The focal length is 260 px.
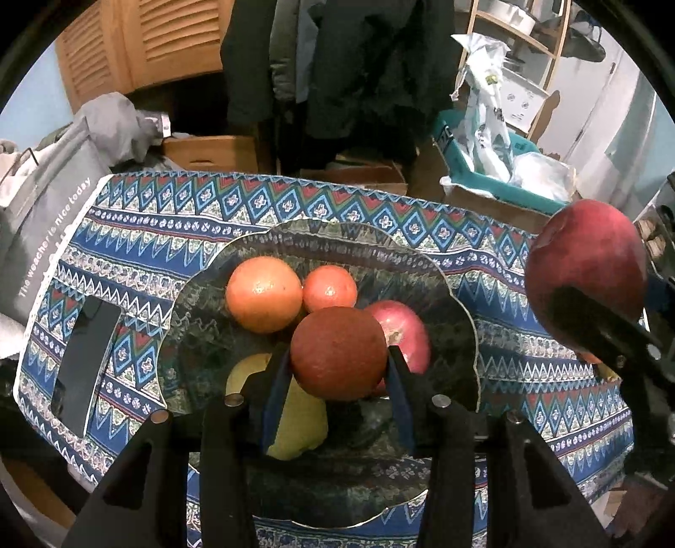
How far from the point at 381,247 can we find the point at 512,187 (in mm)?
383

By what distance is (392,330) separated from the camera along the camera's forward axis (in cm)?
17.1

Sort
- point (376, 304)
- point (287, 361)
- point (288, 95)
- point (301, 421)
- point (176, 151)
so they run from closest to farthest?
point (287, 361) → point (301, 421) → point (376, 304) → point (288, 95) → point (176, 151)

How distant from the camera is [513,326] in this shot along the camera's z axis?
0.23m

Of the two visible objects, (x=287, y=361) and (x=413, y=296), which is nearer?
(x=287, y=361)

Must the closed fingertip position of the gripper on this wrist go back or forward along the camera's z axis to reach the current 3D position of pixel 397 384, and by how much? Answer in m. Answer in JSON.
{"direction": "back", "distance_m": 0.041}

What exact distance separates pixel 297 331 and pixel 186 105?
2.947ft

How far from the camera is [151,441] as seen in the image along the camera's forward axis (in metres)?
0.05

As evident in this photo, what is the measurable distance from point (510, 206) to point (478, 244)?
30.7cm

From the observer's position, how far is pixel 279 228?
223 millimetres

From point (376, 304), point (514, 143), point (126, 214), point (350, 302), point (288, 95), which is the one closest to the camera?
point (376, 304)

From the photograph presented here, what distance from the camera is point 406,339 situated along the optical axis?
171mm

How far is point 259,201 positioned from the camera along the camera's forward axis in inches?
10.90

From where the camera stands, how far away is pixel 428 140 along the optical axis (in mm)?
511

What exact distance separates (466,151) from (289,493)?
63.9 centimetres

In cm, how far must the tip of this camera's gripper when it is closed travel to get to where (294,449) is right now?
7.7

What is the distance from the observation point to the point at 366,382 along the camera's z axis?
0.10m

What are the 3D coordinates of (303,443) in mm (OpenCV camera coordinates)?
(-21, 102, 142)

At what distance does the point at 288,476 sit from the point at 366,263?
19.6cm

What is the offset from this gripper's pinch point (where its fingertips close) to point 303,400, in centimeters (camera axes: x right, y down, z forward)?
(-2.0, 3.8, 2.0)

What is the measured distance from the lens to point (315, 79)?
1.150 feet

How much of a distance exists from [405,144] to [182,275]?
0.60 meters

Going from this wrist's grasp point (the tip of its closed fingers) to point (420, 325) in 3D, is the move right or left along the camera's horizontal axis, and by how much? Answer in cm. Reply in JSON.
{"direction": "right", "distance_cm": 6.3}

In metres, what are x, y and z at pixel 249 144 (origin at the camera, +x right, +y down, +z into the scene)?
(-0.236, -0.381, 0.602)

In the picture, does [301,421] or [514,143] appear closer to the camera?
[301,421]

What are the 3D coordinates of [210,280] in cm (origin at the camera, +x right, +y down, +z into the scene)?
(-10.6, -0.3, 20.1)

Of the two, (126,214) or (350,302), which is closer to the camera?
(350,302)
